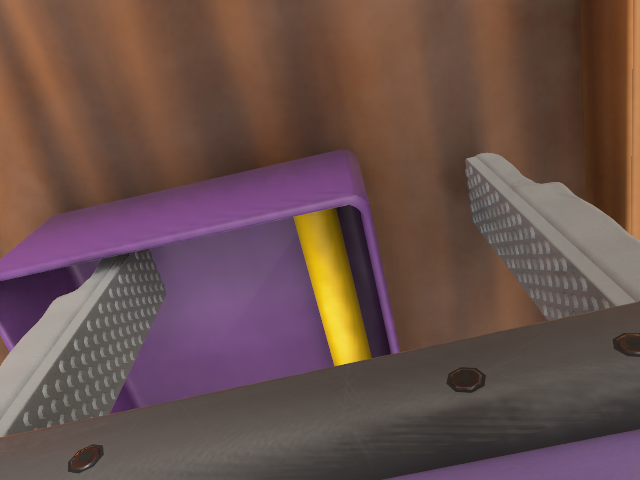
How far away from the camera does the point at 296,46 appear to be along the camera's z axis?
0.585 feet

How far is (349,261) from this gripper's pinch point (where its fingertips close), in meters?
0.03

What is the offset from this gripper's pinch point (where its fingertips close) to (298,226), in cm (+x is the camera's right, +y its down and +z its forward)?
(-0.4, -0.1, 0.2)

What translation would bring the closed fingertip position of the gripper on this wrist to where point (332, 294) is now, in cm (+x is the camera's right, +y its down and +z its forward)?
(0.8, 2.4, 1.0)

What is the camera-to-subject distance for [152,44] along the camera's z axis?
178 millimetres

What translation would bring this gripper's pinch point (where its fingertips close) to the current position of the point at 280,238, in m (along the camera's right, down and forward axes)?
(-0.011, 0.003, 0.018)

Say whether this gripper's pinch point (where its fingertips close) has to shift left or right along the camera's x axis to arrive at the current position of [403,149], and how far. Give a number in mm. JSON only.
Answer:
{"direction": "right", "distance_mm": 34}

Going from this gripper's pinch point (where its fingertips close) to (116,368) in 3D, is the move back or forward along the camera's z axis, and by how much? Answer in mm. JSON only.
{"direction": "back", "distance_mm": 40}

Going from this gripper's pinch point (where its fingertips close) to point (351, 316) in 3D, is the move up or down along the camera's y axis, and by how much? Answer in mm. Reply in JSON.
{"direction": "down", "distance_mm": 32}

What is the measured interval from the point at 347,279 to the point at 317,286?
11mm

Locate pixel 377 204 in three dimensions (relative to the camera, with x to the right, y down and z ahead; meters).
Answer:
(0.022, -0.013, 0.202)

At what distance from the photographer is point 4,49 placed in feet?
0.58

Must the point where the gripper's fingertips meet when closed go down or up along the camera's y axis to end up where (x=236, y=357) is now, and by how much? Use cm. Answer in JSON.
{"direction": "down", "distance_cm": 5.3}

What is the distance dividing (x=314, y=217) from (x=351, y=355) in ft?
0.19

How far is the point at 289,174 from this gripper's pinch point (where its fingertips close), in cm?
2.1

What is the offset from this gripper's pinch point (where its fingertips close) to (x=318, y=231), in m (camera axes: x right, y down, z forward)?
(0.003, 0.001, -0.001)

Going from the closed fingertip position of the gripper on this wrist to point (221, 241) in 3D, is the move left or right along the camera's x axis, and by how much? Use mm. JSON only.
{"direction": "left", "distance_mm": 33}

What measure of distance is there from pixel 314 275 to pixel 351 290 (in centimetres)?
1.6

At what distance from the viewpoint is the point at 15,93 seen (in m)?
0.18

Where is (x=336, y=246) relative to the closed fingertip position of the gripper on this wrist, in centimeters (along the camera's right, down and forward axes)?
(1.0, 0.6, 0.4)
